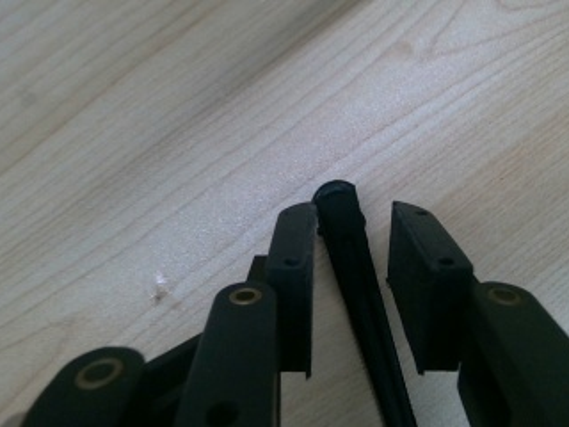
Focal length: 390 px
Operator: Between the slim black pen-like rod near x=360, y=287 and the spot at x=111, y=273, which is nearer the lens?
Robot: the slim black pen-like rod near x=360, y=287
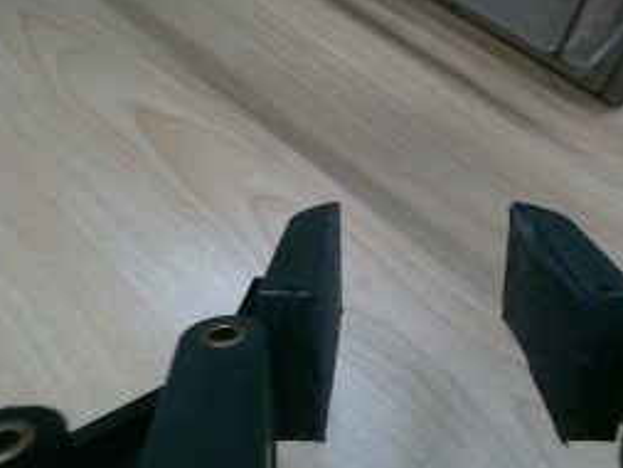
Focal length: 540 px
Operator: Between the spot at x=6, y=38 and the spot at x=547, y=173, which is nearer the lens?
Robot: the spot at x=547, y=173
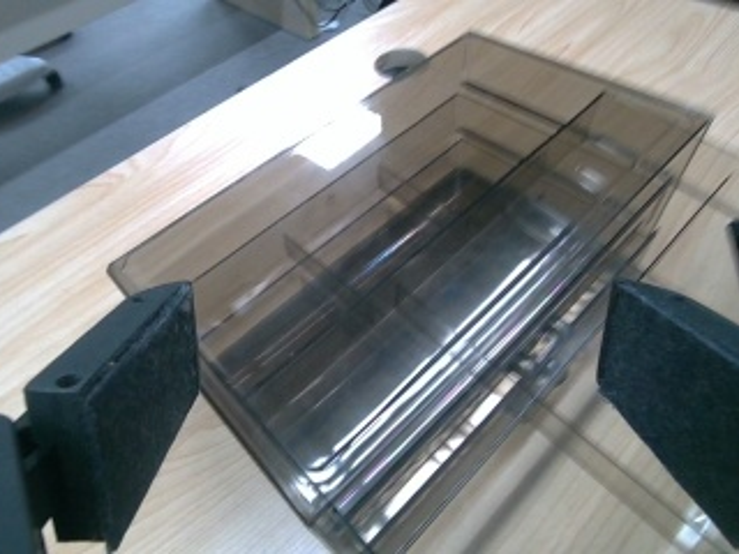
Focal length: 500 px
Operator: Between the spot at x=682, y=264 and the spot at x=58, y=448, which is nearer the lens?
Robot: the spot at x=58, y=448
